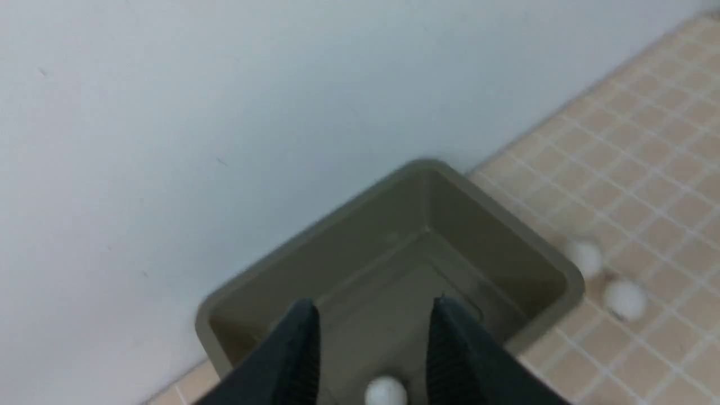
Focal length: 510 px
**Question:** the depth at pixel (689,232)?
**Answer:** 0.547 meters

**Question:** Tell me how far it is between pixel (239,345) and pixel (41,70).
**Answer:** 0.313 meters

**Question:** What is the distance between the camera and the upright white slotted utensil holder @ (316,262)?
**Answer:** I don't see the upright white slotted utensil holder anywhere in the frame.

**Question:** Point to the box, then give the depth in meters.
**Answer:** (562,270), 0.447 meters

